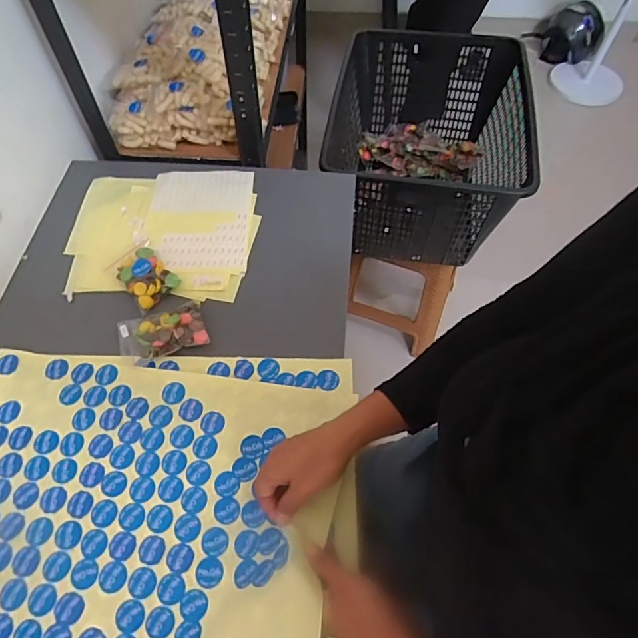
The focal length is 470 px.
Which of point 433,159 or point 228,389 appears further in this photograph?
point 433,159

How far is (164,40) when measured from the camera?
860 mm

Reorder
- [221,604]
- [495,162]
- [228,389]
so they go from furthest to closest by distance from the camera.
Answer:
[495,162], [228,389], [221,604]

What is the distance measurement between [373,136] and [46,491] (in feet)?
3.684

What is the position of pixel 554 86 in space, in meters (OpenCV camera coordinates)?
(1.039, -1.030, 2.113)

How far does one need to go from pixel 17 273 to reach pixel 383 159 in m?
0.897

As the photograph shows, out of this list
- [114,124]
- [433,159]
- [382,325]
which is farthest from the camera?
[382,325]

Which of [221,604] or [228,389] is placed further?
[228,389]

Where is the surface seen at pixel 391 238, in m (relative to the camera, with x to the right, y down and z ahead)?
(0.162, -0.182, 1.057)

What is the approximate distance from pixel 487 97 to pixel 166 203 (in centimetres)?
90.3

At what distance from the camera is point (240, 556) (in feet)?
1.603

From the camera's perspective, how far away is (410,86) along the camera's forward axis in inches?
47.34

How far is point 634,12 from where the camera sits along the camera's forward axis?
6.559 ft

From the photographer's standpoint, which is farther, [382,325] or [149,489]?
[382,325]

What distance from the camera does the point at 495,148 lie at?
1.112m

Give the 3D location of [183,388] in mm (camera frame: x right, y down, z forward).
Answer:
(-167, 85, 575)

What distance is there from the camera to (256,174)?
76.3 centimetres

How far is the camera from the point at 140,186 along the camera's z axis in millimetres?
736

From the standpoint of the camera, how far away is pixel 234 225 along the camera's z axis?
703 mm

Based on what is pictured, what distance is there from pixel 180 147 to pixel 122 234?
228mm

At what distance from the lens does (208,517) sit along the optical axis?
1.652 ft

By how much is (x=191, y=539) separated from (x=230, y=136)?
0.638 meters

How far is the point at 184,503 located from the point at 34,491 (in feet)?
0.558
